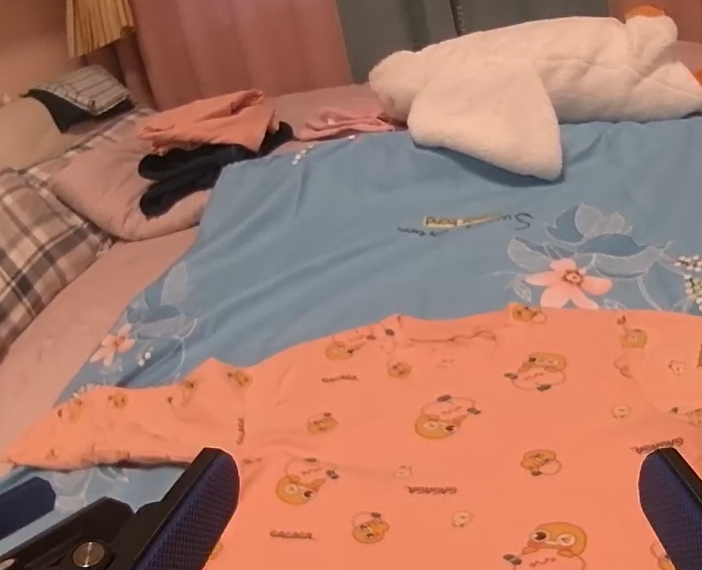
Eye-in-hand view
The white plush goose at column 538, row 92 sits 60.5 cm from the camera.
The depth at the spot at pixel column 680, row 83 is 57.9 cm.
The spot at pixel column 70, row 296 is more remote from the camera than the spot at pixel column 274, row 417 by 46.8 cm.
In camera coordinates, the spot at pixel column 598, row 317 has a depth of 36.8 cm.
The camera's distance to the spot at pixel column 479, row 338 comes out to 40.3 cm.
Taking the spot at pixel column 281, row 151 as the reference, the spot at pixel column 65, row 61 is farther away by 53.3 cm.
The 3D distance between the spot at pixel column 274, row 417 and the white plush goose at column 538, row 92 comes to 54.7 cm.
